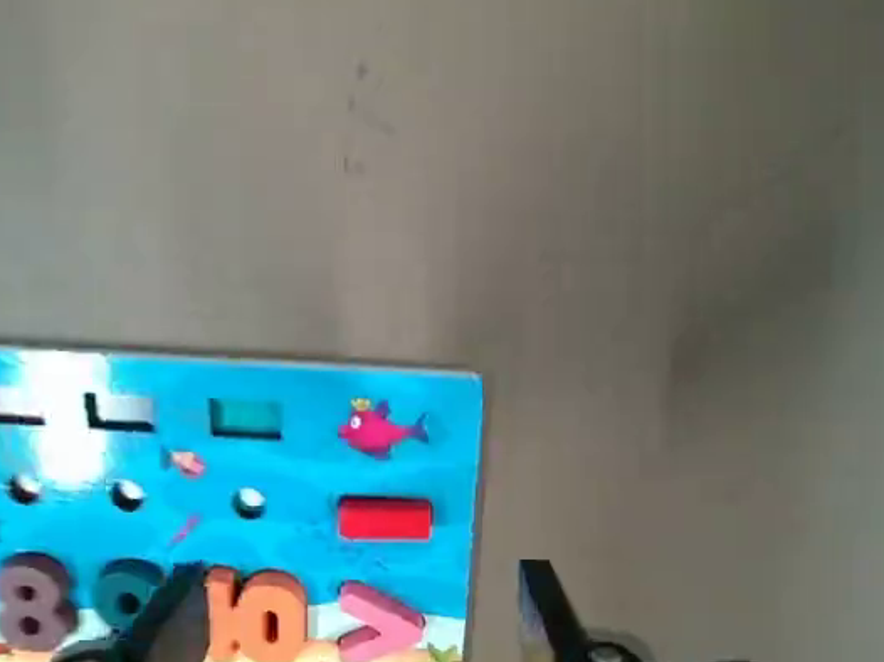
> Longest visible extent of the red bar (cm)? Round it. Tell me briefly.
The span of the red bar along its longest direction is 3 cm.
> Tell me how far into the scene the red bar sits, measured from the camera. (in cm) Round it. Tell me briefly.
From where the picture was taken, the red bar is about 23 cm away.
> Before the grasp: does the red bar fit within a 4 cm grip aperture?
yes
